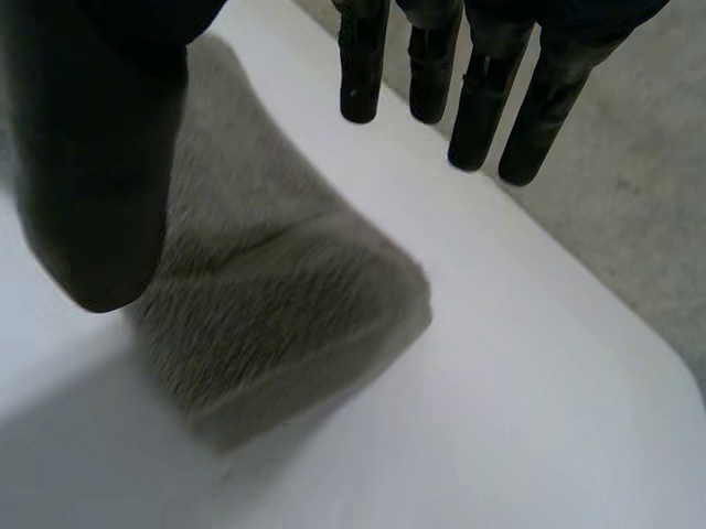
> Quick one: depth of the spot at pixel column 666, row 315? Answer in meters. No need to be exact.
0.57
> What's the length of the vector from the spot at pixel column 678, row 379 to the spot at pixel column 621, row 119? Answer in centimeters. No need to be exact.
32
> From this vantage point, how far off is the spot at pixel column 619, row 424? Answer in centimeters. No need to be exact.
37
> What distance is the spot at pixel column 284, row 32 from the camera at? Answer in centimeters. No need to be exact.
53
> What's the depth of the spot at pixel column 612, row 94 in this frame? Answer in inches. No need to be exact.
20
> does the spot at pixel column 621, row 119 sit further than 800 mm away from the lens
no
